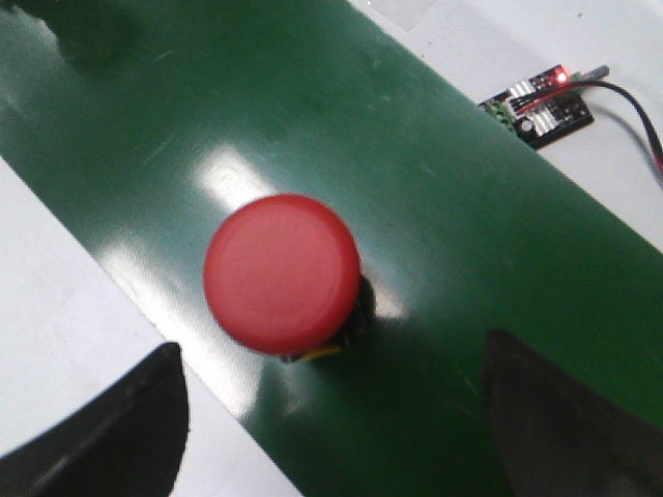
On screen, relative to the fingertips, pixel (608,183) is higher.
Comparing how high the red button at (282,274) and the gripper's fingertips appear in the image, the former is higher.
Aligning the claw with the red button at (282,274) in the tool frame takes 0.013 m to the left and 0.023 m up.
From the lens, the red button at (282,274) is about 0.113 m away.
